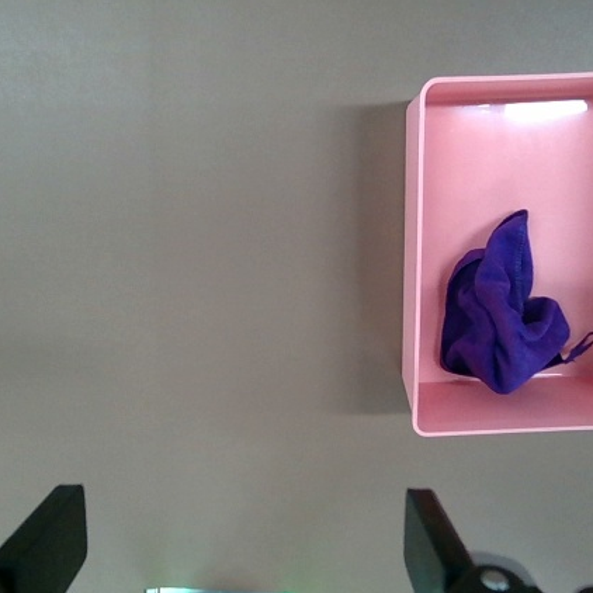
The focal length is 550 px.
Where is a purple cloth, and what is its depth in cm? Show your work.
Location: (507, 308)
Opposite edges: (465, 255), (532, 375)
Span in pixels = sqrt((532 - 465)^2 + (375 - 255)^2) = 137 px
Actual span: about 13.3 cm
Distance = focal length * actual span / span in pixels = 550 * 13.3 / 137 = 53.4 cm
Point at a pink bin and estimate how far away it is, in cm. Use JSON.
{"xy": [411, 245], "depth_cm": 51.8}
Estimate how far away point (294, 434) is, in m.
0.627
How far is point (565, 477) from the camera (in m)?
0.639
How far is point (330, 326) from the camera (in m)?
0.591
